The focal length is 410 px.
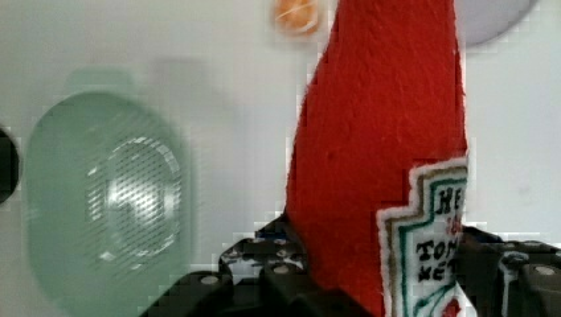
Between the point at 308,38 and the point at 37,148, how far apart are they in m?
0.32

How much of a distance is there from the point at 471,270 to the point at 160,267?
0.39 m

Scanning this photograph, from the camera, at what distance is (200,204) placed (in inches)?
18.14

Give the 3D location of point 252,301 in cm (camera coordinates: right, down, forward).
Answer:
(-0.9, 3.7, 10.3)

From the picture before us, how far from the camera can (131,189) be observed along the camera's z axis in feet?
1.50

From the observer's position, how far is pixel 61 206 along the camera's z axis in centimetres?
45.0

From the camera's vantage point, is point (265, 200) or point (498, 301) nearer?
point (498, 301)

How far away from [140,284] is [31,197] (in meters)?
0.15

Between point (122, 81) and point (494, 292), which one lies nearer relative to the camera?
point (494, 292)

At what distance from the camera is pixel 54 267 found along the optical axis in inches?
17.65

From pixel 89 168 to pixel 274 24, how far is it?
0.860 feet

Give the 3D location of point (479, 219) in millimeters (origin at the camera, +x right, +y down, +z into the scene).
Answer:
(214, 73, 456)

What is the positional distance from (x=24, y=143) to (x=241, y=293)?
0.44m

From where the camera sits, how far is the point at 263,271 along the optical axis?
0.11m

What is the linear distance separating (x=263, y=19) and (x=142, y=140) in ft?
0.64

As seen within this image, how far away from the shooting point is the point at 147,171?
1.501 feet

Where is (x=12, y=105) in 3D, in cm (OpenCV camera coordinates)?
(-30.4, -5.5, 45.3)

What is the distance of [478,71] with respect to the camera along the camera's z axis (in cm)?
46.4

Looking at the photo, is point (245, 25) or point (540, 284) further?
point (245, 25)

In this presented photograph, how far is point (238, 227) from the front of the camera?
1.516ft

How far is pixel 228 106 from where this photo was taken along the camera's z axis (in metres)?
0.46
